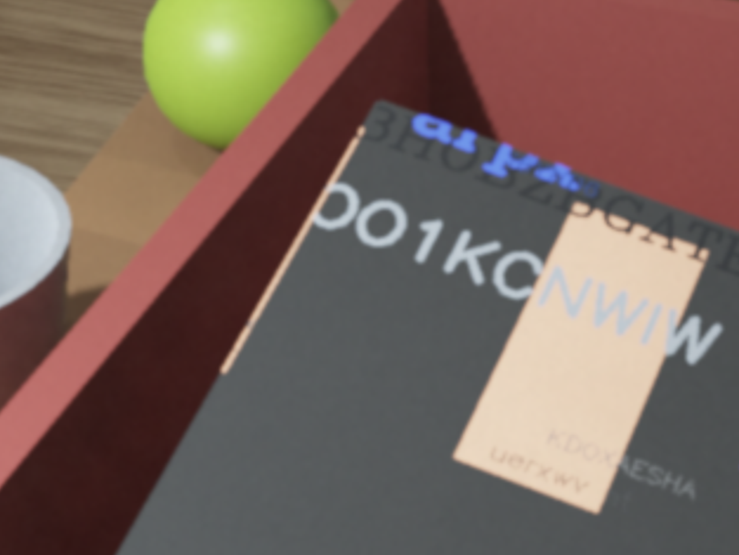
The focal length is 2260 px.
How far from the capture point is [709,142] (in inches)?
25.67

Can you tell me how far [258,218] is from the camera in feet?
1.879

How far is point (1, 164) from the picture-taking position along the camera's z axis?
21.99 inches

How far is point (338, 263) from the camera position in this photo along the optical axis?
1.557 feet
